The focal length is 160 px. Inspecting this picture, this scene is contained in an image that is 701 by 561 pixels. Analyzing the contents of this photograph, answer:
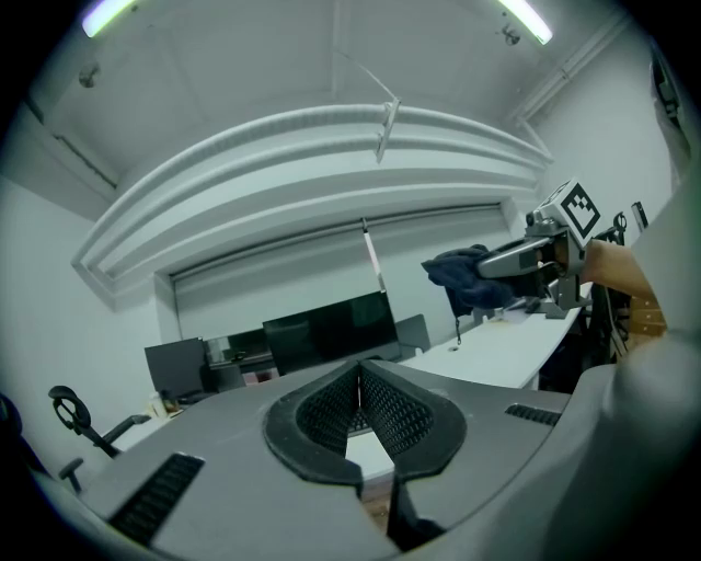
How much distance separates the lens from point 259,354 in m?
1.19

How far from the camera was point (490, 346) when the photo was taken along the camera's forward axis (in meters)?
0.71

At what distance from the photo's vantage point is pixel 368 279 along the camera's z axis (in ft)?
4.12

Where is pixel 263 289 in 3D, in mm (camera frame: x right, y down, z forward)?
(-682, 69, 1152)

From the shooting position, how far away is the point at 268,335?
725mm

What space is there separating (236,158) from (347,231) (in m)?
0.90

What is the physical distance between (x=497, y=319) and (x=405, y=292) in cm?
75.3

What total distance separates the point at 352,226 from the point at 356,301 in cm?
70.5

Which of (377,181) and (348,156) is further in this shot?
(377,181)

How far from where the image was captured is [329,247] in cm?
125.0

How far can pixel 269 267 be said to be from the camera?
117.9 cm

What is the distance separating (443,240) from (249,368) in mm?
1990

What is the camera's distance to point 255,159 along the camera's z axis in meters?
0.68

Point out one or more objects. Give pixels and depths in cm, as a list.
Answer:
- monitor (330, 328): 76.5 cm

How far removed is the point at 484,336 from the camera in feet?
2.78

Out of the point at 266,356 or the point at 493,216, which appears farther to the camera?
the point at 493,216

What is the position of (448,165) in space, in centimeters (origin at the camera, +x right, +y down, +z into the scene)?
(77.7, -94.9, 109.7)

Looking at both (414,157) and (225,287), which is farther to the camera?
(225,287)
